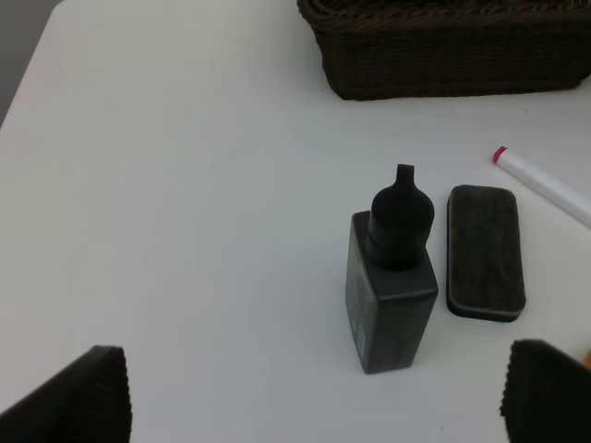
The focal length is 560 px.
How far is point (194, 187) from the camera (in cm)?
47.8
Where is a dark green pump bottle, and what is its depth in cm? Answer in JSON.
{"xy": [392, 277], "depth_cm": 30.0}
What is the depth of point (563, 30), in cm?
47.0
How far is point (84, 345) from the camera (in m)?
0.396
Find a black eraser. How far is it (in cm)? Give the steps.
Position in the image: (485, 251)
Opposite edges: (446, 253), (521, 253)
Apparent span = 521 - 446 = 75 px
Actual span ≈ 5.2 cm
Depth = focal length × actual span / apparent span = 560 × 5.2 / 75 = 38.8 cm
